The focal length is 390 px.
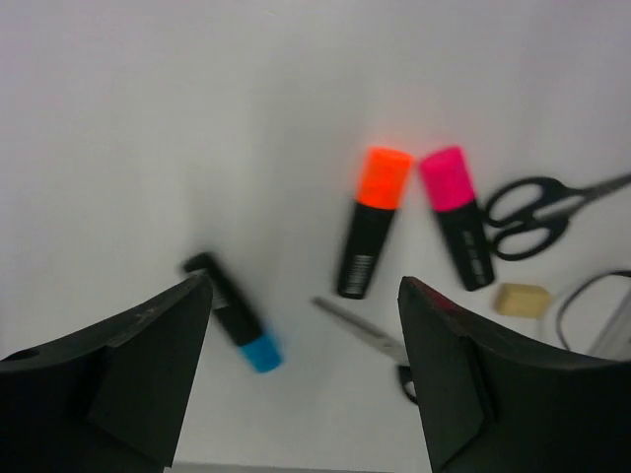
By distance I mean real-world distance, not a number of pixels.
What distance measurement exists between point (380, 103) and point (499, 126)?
0.071 m

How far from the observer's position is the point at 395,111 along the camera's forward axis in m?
0.215

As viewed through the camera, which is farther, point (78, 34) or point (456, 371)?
point (78, 34)

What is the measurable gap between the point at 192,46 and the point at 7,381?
0.187m

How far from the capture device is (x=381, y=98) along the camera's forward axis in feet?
0.693

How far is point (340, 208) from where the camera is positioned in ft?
0.800

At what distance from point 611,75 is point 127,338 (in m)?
0.263

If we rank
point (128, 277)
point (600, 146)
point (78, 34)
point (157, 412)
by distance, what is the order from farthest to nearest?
point (128, 277), point (600, 146), point (78, 34), point (157, 412)

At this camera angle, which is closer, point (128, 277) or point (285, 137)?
point (285, 137)

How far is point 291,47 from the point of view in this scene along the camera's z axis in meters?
0.198

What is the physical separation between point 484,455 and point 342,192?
7.03 inches

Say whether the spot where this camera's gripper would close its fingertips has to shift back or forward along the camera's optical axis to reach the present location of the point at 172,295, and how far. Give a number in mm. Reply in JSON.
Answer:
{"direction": "back", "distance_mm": 28}

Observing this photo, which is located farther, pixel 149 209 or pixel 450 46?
pixel 149 209

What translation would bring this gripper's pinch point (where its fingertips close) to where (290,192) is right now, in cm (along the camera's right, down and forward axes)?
(-1.1, -4.6, 8.8)

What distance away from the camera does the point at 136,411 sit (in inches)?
3.58

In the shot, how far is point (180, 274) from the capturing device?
264 mm

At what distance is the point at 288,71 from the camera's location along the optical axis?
0.667ft

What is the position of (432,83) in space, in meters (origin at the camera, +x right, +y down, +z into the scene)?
(0.062, -0.086, 0.208)

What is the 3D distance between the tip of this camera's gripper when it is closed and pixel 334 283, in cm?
11.8

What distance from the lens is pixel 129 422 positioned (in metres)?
0.088

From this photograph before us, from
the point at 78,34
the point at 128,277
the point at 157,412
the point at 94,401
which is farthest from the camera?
the point at 128,277

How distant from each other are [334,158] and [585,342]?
25.7 cm

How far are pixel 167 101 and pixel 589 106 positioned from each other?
0.777ft

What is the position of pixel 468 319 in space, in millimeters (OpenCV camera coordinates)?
(38, 20, 98)

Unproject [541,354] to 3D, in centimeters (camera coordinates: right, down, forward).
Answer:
(4.3, 2.2, 7.3)

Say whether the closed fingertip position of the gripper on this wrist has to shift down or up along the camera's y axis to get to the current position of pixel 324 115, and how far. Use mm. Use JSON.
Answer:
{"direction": "up", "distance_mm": 87}

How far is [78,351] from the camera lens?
0.256 ft
